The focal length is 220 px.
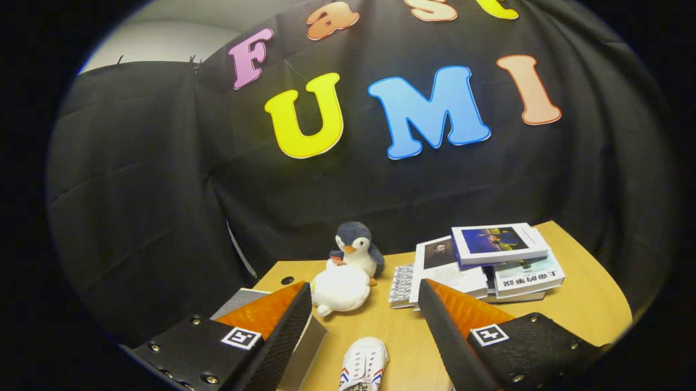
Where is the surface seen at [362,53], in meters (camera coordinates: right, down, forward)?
(0.038, -0.578, 0.622)

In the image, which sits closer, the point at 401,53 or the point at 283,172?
the point at 401,53

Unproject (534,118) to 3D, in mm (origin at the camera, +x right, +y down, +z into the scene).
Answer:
(600, -297, 478)

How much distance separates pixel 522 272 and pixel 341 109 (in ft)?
2.575

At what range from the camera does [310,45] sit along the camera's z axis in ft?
2.225

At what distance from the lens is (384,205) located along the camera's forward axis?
787mm

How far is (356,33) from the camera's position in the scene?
599 millimetres

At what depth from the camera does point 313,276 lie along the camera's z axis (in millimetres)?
788

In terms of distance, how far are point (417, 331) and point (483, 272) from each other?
218mm

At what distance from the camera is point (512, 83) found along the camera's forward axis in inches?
18.43

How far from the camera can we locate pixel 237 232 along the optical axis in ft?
3.659

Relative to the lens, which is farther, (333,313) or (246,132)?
(246,132)

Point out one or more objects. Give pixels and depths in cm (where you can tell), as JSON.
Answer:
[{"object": "plush penguin", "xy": [357, 246], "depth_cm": 59.9}, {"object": "white plush", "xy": [339, 288], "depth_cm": 51.7}, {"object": "tabletop", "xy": [590, 303]}]

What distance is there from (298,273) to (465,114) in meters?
0.914

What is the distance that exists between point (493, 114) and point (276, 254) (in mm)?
1171

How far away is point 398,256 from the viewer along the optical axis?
2.486ft

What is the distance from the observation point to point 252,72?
80.6 cm

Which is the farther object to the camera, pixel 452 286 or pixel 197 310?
pixel 197 310
